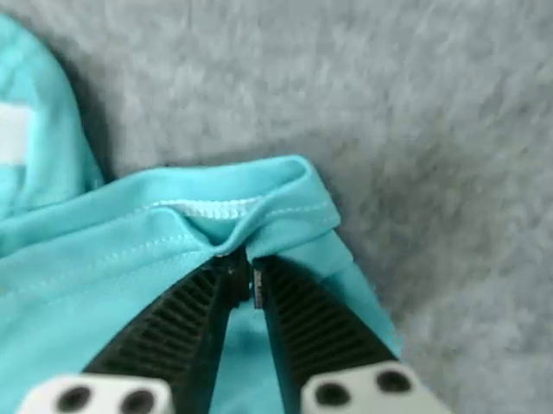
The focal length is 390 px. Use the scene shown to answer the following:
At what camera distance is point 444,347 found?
0.140m

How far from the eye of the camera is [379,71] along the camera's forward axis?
0.094 meters

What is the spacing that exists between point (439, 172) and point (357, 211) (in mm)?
24

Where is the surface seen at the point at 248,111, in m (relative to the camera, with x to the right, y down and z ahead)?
(-0.006, -0.023, 0.101)

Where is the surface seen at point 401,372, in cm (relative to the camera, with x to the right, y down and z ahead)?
(2.6, 3.4, 7.8)

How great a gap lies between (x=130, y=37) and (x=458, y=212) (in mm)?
98

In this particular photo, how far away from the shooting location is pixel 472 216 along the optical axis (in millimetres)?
112

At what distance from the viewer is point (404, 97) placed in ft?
0.317

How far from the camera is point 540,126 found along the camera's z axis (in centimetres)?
9.8

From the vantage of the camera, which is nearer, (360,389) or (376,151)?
(360,389)

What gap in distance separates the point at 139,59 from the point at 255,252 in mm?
61

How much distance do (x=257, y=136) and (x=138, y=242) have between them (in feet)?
0.166

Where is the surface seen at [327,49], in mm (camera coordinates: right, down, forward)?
(13, -36, 92)

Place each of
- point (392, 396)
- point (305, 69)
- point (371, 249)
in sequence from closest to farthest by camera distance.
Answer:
point (392, 396)
point (305, 69)
point (371, 249)

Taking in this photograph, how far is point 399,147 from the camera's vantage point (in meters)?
0.103

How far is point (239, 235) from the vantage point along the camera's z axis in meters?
0.113

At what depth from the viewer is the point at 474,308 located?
0.130 meters

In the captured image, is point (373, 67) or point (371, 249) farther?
point (371, 249)

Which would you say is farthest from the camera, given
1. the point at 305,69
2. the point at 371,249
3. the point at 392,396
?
the point at 371,249

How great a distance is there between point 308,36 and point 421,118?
35mm

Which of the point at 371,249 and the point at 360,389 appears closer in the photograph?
the point at 360,389

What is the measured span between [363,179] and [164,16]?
6.4 cm

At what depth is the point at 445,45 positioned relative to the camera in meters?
0.090
